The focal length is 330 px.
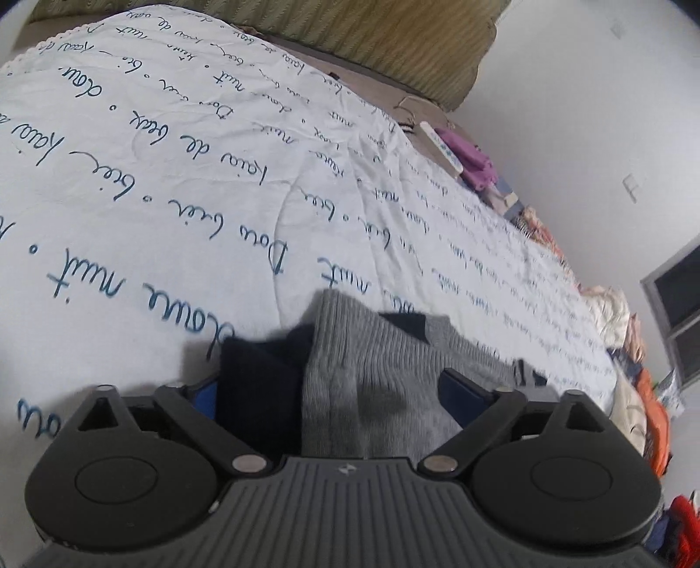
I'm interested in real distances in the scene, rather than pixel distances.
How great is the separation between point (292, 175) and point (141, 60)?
0.187m

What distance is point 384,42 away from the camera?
0.814 metres

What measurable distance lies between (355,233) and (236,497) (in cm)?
22.6

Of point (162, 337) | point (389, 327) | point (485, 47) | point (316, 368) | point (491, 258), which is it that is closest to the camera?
point (162, 337)

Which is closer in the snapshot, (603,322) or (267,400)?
(267,400)

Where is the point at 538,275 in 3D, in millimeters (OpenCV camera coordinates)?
(422, -40, 628)

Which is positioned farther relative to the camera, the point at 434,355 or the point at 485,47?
the point at 485,47

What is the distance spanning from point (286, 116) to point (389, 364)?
0.258 meters

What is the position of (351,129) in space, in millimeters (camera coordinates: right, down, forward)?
(7, -205, 373)

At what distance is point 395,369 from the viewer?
7.44 inches

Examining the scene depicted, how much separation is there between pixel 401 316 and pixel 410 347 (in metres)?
0.028

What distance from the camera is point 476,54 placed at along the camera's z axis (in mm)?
1216

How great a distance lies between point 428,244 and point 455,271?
0.047m

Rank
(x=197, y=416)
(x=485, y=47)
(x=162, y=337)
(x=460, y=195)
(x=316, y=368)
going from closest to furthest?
(x=197, y=416) → (x=162, y=337) → (x=316, y=368) → (x=460, y=195) → (x=485, y=47)

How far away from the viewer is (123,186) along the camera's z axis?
0.142 m

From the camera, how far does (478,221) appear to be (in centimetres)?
50.3

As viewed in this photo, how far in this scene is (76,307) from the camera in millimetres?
100

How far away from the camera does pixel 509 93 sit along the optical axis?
5.260 feet

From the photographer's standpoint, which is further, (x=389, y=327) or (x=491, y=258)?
(x=491, y=258)

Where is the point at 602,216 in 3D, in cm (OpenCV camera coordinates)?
(164.0, -49.6, 156.9)

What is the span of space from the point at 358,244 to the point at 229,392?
0.542 ft

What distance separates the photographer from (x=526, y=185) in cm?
177.6

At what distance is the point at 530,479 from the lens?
0.051 m
